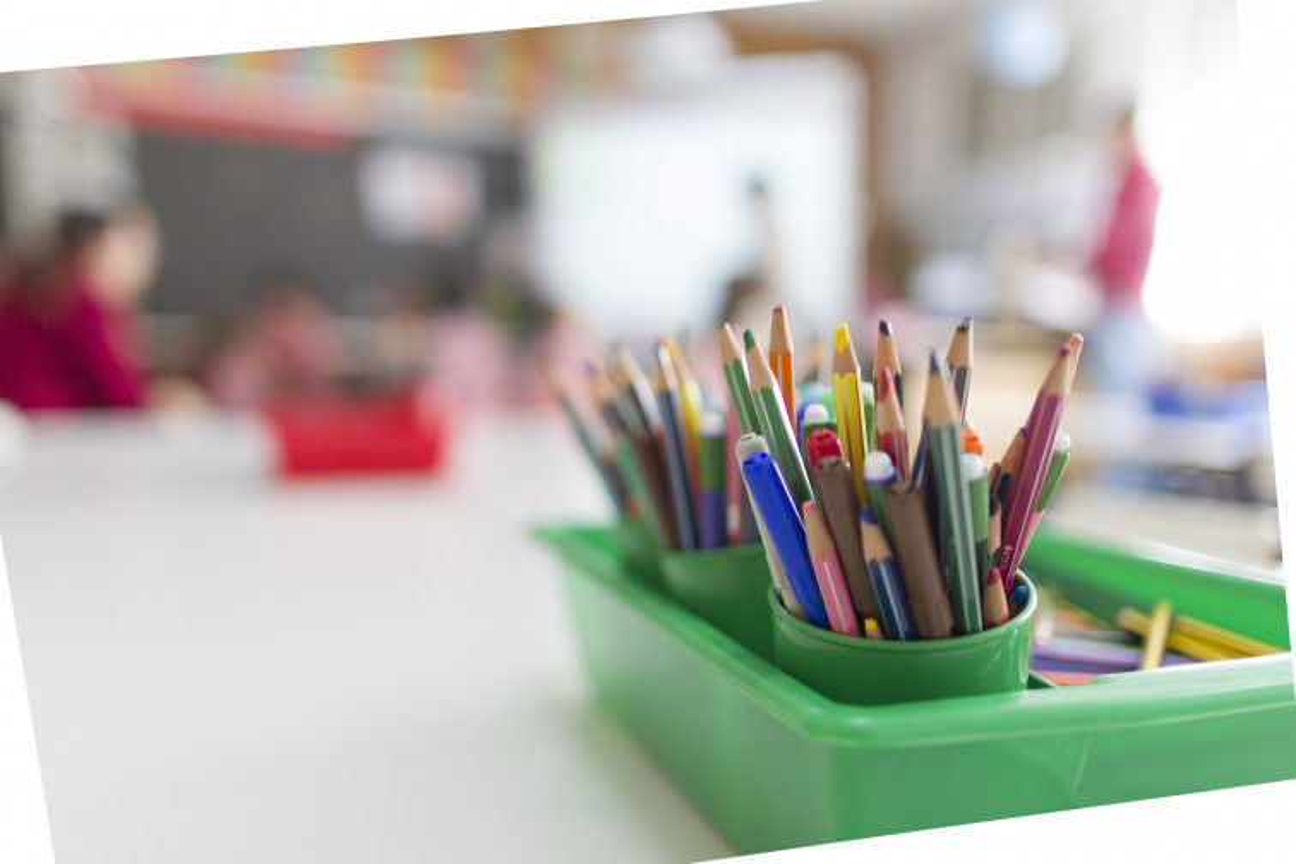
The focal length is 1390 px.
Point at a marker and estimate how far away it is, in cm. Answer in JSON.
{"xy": [768, 546], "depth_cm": 46.5}
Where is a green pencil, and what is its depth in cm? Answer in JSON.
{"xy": [950, 499], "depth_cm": 43.4}
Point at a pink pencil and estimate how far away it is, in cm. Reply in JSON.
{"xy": [1034, 460], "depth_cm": 46.8}
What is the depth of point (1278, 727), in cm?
49.0
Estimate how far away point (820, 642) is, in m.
0.461
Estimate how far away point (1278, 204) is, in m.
0.604
